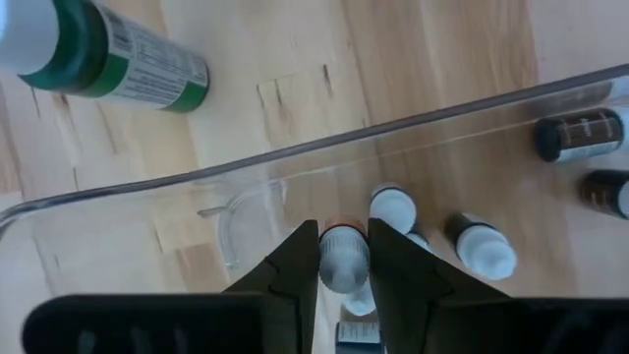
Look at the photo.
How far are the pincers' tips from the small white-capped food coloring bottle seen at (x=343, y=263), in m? about 0.019 m
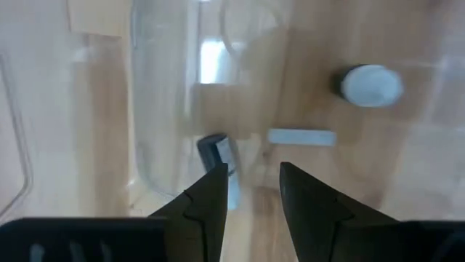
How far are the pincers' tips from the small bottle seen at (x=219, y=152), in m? about 0.041 m
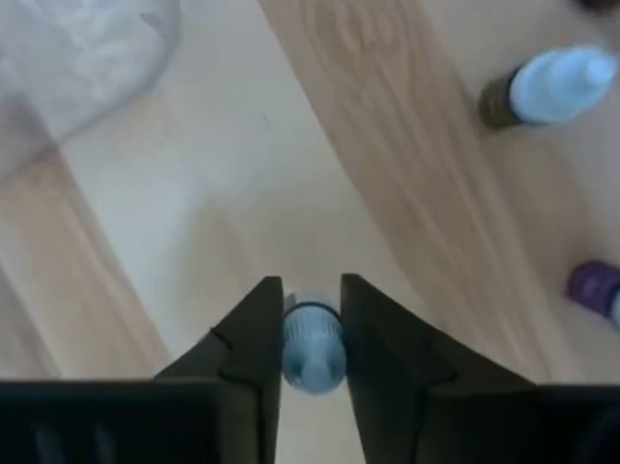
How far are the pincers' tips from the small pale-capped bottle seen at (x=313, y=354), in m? about 0.025 m
